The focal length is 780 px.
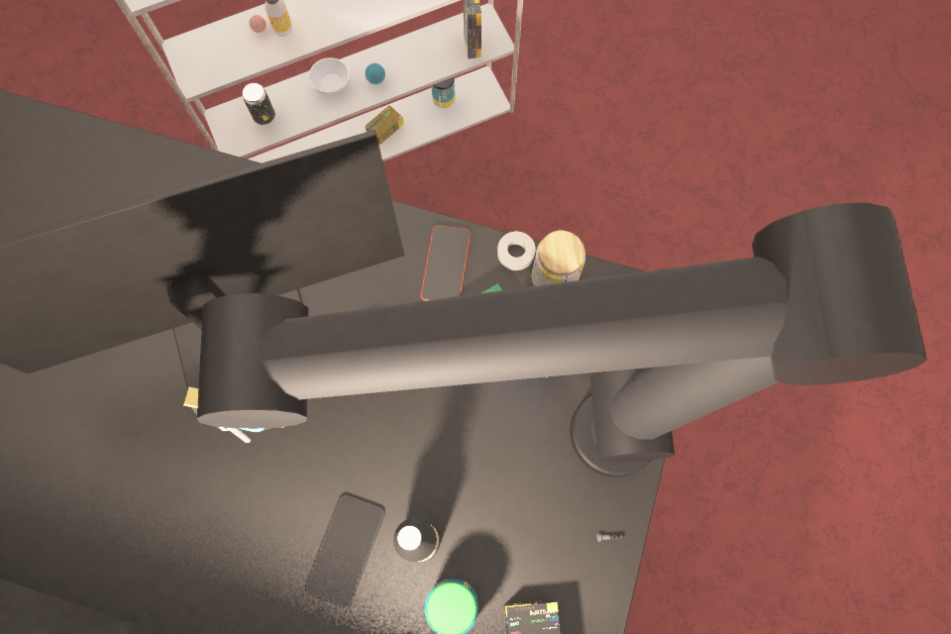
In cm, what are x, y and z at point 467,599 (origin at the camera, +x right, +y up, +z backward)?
(-1.2, -39.6, -109.4)

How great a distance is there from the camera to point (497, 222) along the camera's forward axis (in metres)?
2.410

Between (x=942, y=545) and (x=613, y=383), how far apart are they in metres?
1.576

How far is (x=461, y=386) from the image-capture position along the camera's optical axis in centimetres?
130.8

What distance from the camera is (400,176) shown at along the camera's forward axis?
2.456 metres

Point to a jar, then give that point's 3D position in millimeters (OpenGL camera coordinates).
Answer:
(558, 259), at (132, 92, -1245)

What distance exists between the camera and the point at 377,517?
123.7 cm

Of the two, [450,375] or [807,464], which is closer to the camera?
[450,375]

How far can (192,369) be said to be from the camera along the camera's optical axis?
1307mm

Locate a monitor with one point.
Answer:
(193, 254)

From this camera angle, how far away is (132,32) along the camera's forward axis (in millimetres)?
2614

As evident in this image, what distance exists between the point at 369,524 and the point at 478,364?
63.1 cm

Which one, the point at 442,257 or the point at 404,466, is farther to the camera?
the point at 442,257

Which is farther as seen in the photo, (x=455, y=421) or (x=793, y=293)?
(x=455, y=421)

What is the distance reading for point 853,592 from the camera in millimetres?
2091

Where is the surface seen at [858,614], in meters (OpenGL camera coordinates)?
(1.017, -0.791, -2.075)

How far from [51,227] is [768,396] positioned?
6.364ft

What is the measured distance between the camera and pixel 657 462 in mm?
1271

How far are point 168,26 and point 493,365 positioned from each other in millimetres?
2417
